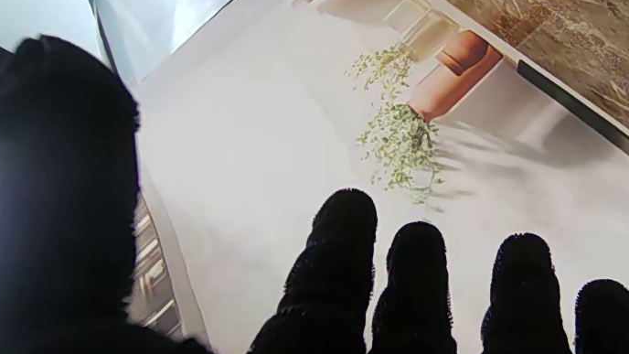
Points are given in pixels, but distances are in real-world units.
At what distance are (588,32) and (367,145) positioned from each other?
1.507 feet

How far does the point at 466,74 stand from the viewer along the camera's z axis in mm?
754

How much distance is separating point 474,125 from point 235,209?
0.459 meters

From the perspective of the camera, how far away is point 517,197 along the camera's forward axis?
2.103ft

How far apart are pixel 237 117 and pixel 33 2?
2764 millimetres

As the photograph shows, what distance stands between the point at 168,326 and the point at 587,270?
0.671 meters

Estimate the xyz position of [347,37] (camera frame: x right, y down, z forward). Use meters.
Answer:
(0.067, -0.270, 0.951)

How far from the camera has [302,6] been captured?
42.37 inches

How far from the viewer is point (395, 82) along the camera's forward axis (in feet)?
2.742

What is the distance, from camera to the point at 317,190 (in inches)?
33.49

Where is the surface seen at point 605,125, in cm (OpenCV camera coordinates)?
(34.1, -5.8, 54.1)

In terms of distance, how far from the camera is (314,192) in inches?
33.62

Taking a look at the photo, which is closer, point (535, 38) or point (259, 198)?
point (535, 38)

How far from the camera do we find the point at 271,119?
3.249 ft

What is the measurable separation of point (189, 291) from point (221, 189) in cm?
18.9

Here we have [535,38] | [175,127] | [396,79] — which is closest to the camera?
[535,38]

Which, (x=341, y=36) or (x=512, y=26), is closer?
(x=512, y=26)

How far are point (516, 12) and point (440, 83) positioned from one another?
282mm

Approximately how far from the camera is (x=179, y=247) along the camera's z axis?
0.987 m

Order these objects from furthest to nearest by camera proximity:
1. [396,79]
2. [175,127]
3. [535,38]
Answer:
[175,127] > [396,79] > [535,38]

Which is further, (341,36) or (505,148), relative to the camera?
(341,36)

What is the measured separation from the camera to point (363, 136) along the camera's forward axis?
0.835 m

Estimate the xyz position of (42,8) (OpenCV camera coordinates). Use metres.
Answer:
(-1.636, -1.032, 3.205)
